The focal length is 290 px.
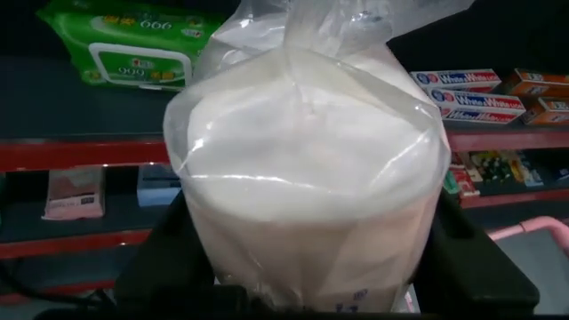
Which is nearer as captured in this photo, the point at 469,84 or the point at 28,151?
the point at 28,151

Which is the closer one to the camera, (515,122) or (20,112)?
(20,112)

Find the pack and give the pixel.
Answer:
(310, 186)

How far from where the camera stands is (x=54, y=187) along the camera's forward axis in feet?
2.260

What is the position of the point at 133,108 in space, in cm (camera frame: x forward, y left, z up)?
(41.5, 21.2, 7.7)

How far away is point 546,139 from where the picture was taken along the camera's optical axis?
0.615m

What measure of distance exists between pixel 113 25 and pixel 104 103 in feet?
0.372

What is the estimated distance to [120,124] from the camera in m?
0.398

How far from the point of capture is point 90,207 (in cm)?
69.1

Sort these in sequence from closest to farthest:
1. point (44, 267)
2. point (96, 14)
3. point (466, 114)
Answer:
point (96, 14)
point (466, 114)
point (44, 267)

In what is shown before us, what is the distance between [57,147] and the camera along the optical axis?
37.7 centimetres

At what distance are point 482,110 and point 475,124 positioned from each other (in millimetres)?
32

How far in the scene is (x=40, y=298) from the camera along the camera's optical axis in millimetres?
927

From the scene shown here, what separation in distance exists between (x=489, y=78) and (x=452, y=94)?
4.90 inches

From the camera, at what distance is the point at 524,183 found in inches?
40.37

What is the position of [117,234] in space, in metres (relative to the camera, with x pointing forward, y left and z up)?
(0.711, 0.402, -0.176)

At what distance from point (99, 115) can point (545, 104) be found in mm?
781

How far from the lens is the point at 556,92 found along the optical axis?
61.0cm
